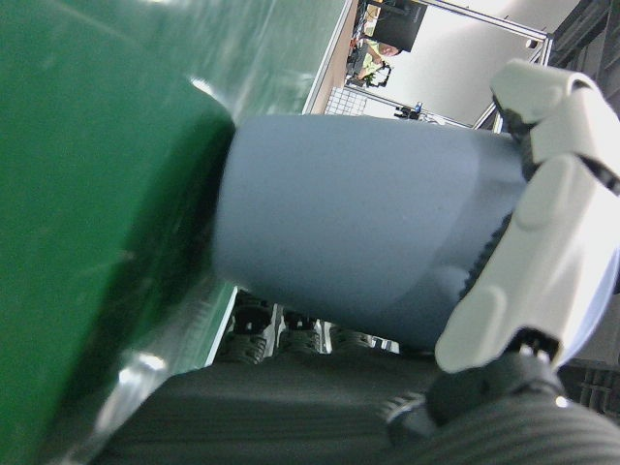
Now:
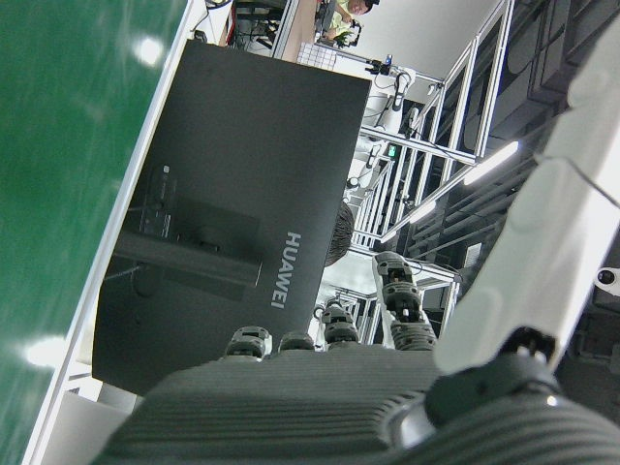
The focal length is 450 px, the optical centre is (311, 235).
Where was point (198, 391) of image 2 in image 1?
on the gripper
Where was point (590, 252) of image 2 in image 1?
on the gripper
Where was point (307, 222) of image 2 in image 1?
hidden
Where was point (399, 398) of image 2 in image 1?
on the gripper
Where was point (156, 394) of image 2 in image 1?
on the gripper
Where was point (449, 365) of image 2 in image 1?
on the gripper
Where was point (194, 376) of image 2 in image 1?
on the gripper
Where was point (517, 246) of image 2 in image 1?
on the gripper
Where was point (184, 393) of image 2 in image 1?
on the gripper
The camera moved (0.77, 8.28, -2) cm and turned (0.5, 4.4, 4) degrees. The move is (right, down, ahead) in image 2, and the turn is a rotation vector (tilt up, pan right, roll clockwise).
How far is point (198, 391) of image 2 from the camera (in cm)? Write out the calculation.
In image 1: it moves with the camera, so can't triangulate
Estimated depth ≈ 8.6 cm
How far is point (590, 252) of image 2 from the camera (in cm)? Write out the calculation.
In image 1: it moves with the camera, so can't triangulate
Estimated depth ≈ 7.0 cm
